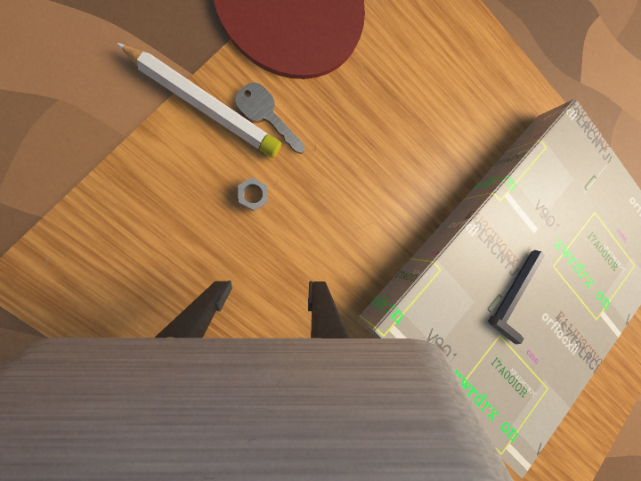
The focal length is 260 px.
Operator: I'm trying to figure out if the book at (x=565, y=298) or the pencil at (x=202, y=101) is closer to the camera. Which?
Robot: the pencil
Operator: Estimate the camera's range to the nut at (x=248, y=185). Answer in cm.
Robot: about 15.0 cm
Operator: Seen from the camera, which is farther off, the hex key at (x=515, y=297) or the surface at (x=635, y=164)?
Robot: the surface at (x=635, y=164)
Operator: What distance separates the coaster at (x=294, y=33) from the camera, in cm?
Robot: about 15.8 cm
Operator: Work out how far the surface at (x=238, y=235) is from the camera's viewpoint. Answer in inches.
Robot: about 6.1 in
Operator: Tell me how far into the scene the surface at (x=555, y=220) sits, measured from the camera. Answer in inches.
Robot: about 6.8 in
